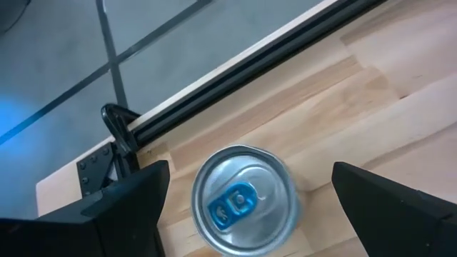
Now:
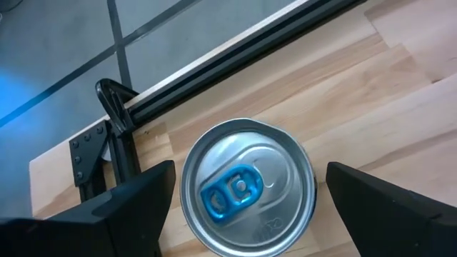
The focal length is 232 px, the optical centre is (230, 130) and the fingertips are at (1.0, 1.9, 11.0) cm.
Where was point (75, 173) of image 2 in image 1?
[83, 193]
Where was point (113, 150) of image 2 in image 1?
[119, 169]
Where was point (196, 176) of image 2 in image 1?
[203, 192]
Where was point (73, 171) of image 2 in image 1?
[81, 191]
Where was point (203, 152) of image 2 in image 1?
[208, 173]
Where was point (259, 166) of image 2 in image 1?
[253, 183]
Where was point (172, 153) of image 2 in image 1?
[174, 170]
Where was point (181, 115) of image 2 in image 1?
[181, 134]
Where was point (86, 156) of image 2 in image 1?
[94, 177]
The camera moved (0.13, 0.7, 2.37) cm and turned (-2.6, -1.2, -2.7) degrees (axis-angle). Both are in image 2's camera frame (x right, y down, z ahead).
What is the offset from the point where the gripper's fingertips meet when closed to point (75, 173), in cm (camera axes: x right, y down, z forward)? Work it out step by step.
Same point in image 1: (83, 193)
Lens distortion: small
Corrected for the turn = (83, 193) rotated by (2.6, 1.2, 2.7) degrees = (89, 174)
Shift in x = 89 - 75 = 14 px
Pixels from centre = 89 - 230 = -141 px
Depth = (focal length * move right - pixels from centre * move ahead) / shift = (232 * 0.13 - (-141) * 2.37) / 14 = (30.16 - (-334.17)) / 14 = 364.33 / 14 = 26.0 cm
Right of the camera ~ -17.6 cm
Down from the camera ~ 4.9 cm
Offset = (right, down, depth) - fingertips = (-17.6, 4.9, 26.0) - (1.0, 1.9, 11.0) = (-18.6, 3.0, 15.0) cm
Between the fingers? no
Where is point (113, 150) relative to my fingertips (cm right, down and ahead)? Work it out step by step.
Same point in image 1: (119, 169)
Lens distortion: small
Corrected for the turn = (119, 169) rotated by (2.6, 1.2, 2.7) degrees = (124, 153)
Shift in x = 124 - 113 = 11 px
Pixels from centre = 124 - 230 = -106 px
Depth = (focal length * move right - pixels from centre * move ahead) / shift = (232 * 0.13 - (-106) * 2.37) / 11 = (30.16 - (-251.22)) / 11 = 281.38 / 11 = 25.6 cm
Right of the camera = (x - centre x) * depth / focal length = (113 - 230) * 25.6 / 232 = -12.9 cm
Down from the camera = (y - centre y) * depth / focal length = (150 - 130) * 25.6 / 232 = 2.2 cm
Offset = (right, down, depth) - fingertips = (-12.9, 2.2, 25.6) - (1.0, 1.9, 11.0) = (-13.9, 0.3, 14.6) cm
Between the fingers? no
